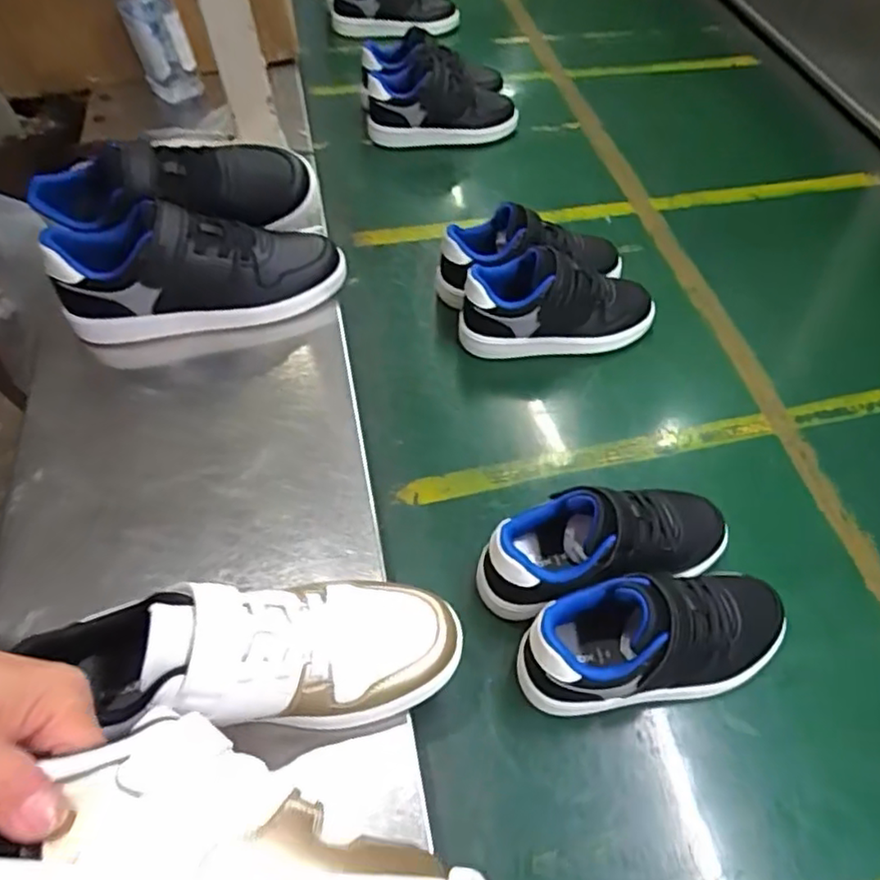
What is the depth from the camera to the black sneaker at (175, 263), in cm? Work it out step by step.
Edges: (54, 287), (342, 250)
Physical size parallel to the image plane ~ 26.0 cm
Size in pixels = sqrt((342 - 54)**2 + (287 - 250)**2) = 290 px
Focal length ~ 650 px
Depth = focal length * physical size / size in pixels = 650 * 26.0 / 290 = 58.3 cm
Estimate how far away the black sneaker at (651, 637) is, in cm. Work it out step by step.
Edges: (515, 659), (787, 622)
Physical size parallel to the image plane ~ 18.8 cm
Size in pixels = sqrt((787 - 515)**2 + (659 - 622)**2) = 275 px
Depth = focal length * physical size / size in pixels = 650 * 18.8 / 275 = 44.4 cm
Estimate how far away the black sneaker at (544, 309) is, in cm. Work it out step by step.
Edges: (458, 311), (653, 301)
Physical size parallel to the image plane ~ 18.8 cm
Size in pixels = sqrt((653 - 458)**2 + (311 - 301)**2) = 195 px
Depth = focal length * physical size / size in pixels = 650 * 18.8 / 195 = 62.7 cm
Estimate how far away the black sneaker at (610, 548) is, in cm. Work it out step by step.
Edges: (475, 583), (722, 513)
Physical size parallel to the image plane ~ 19.0 cm
Size in pixels = sqrt((722 - 475)**2 + (583 - 513)**2) = 257 px
Depth = focal length * physical size / size in pixels = 650 * 19.0 / 257 = 48.1 cm
